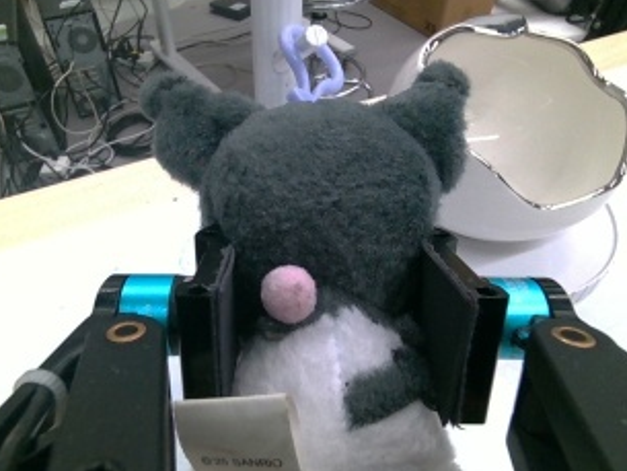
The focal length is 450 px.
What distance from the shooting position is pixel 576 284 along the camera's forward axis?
268mm

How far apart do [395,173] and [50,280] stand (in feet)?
0.830

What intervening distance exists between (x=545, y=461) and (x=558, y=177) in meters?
0.252

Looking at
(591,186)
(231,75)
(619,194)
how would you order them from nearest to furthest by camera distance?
(591,186) < (619,194) < (231,75)

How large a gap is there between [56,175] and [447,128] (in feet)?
4.563

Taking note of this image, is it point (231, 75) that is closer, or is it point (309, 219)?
point (309, 219)

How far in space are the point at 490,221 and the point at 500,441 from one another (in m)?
0.109

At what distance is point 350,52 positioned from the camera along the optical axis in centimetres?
175.6

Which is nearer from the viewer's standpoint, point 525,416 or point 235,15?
point 525,416

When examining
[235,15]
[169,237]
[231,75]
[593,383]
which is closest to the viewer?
[593,383]

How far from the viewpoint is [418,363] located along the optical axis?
0.089m

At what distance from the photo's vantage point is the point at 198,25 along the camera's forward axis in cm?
191.8

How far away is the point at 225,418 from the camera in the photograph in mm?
67

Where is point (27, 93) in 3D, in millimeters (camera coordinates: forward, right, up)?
(1175, -796, 396)

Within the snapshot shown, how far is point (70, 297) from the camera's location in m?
0.256

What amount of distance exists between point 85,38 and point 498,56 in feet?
4.514

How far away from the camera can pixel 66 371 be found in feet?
0.216

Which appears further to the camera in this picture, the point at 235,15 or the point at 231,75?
the point at 235,15

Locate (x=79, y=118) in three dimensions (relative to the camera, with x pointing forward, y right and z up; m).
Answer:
(1.449, -0.795, 0.398)

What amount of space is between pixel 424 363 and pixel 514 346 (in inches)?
0.66

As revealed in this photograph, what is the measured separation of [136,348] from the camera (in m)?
0.064

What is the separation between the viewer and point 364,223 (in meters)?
0.087

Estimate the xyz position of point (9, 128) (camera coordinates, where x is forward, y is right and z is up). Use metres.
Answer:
(1.214, -0.879, 0.309)
